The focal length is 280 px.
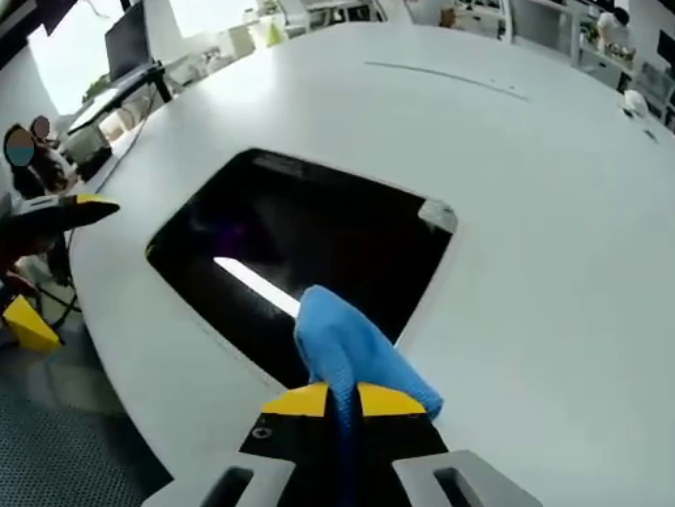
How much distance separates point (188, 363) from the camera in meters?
0.152

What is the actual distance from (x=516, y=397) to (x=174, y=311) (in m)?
0.233

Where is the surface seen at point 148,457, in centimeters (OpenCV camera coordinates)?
(-12.6, 13.6, 11.2)

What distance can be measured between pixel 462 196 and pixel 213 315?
0.204 meters

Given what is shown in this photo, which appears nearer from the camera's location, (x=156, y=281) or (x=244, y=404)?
(x=244, y=404)

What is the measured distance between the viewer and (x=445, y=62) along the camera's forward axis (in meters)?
0.406

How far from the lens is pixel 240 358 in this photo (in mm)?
148

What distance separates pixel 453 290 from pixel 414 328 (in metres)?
0.036

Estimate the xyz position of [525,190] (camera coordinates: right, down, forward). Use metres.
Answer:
(0.165, -0.057, 0.197)

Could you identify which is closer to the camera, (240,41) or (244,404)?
(244,404)

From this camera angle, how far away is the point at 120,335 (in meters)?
0.170

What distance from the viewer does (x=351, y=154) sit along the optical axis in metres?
0.248

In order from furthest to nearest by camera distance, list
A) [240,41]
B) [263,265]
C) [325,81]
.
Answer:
[240,41]
[325,81]
[263,265]

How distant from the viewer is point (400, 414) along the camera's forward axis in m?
0.078

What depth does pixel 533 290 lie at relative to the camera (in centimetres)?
14.8

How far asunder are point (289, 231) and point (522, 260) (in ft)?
0.555

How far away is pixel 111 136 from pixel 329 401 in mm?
4457

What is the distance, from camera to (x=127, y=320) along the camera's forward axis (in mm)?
177

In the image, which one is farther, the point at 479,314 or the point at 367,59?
the point at 367,59

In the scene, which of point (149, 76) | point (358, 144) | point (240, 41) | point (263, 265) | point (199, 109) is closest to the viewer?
point (263, 265)

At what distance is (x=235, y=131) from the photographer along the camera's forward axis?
0.320 m

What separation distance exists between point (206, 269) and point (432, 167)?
20.3 centimetres

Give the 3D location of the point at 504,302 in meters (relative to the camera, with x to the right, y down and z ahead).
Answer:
(0.104, 0.030, 0.147)
